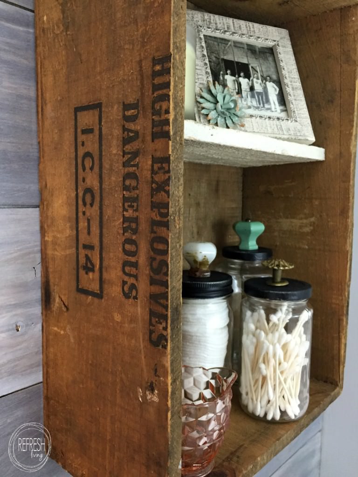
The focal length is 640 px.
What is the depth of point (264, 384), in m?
0.69
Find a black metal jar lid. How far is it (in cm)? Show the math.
Pixel: (278, 284)
Opposite edges: (244, 281), (312, 289)
Apparent span = √((312 − 244)² + (289 − 281)²) = 68 px
True span ≈ 7.3 cm
Distance = focal length × true span / apparent span = 640 × 7.3 / 68 = 68.7 cm
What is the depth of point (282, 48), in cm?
75.3
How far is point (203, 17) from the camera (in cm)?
68.7
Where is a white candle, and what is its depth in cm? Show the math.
Pixel: (190, 74)
Opposite edges: (189, 119), (191, 26)
Apparent span = √((191 − 189)² + (119 − 26)²) = 93 px
True span ≈ 9.1 cm
Distance = focal length × true span / apparent span = 640 × 9.1 / 93 = 62.6 cm
